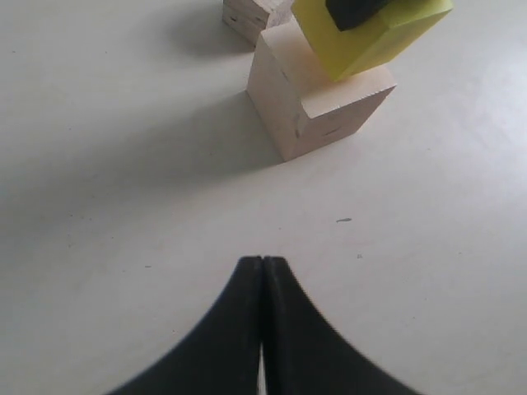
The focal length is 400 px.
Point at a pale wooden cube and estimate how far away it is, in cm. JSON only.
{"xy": [308, 110], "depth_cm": 28.6}
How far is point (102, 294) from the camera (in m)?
0.296
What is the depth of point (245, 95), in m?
0.374
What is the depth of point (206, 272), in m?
0.312
